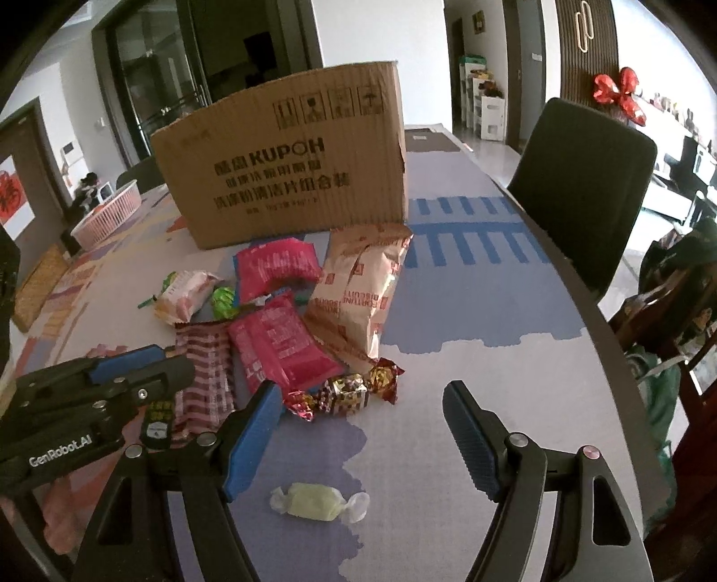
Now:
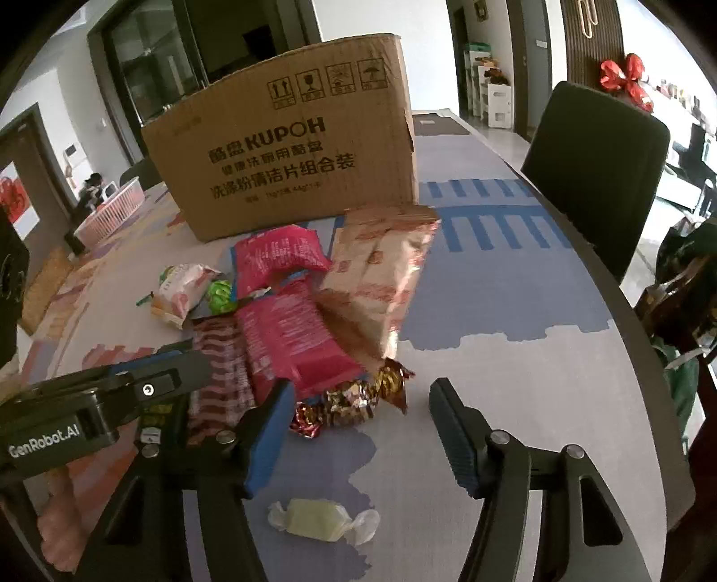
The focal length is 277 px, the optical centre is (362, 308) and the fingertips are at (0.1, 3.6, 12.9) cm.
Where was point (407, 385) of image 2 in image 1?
[398, 381]
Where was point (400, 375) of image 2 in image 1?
[393, 372]
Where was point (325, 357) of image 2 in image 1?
[311, 360]
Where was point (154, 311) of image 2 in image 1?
[157, 314]
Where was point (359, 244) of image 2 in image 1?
[344, 259]
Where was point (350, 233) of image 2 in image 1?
[336, 250]
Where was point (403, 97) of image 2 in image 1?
[397, 123]
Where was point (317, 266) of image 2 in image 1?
[314, 277]
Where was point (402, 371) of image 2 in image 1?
[394, 369]
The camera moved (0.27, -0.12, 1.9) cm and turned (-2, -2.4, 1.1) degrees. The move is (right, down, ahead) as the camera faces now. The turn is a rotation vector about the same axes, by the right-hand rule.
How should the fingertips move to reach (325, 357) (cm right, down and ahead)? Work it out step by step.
Same point in image 1: (311, 360)
Lens distortion: small
Corrected for the turn = (311, 360) rotated by (2, 2.4, -1.1) degrees = (324, 351)
Parallax in y = 351 - 357 = -6 px, too small to triangulate
Depth by eye ~ 12.5 cm
Right of the camera = (x - centre x) * depth / focal length = (325 - 362) * 12.5 / 277 = -1.7 cm
Down from the camera = (y - centre y) * depth / focal length = (357 - 308) * 12.5 / 277 = 2.2 cm
Offset = (right, down, depth) - fingertips = (-1.7, 2.2, 12.5) - (0.1, 3.6, 12.9) = (-1.8, -1.4, -0.4) cm
If I closed now, would that point be between the fingertips? maybe
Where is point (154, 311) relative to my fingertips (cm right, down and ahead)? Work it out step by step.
Same point in image 1: (157, 314)
Lens distortion: too large to triangulate
Depth by eye ~ 17.9 cm
Right of the camera ~ -17.0 cm
Down from the camera ~ 0.3 cm
Offset = (right, down, depth) - fingertips = (-17.0, 0.3, 17.9) - (0.1, 3.6, 12.9) = (-17.1, -3.3, 5.0) cm
If I closed now, would that point be between the fingertips? no
